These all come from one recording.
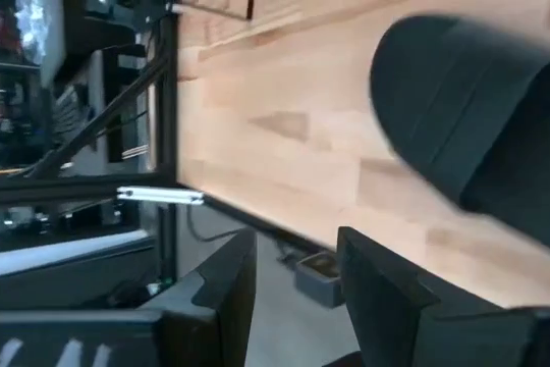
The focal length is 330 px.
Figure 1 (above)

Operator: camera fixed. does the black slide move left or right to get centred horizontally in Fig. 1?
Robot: left
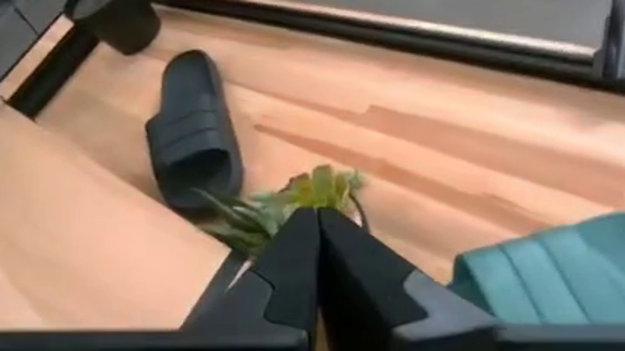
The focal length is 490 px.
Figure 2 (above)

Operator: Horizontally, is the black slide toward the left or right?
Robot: left
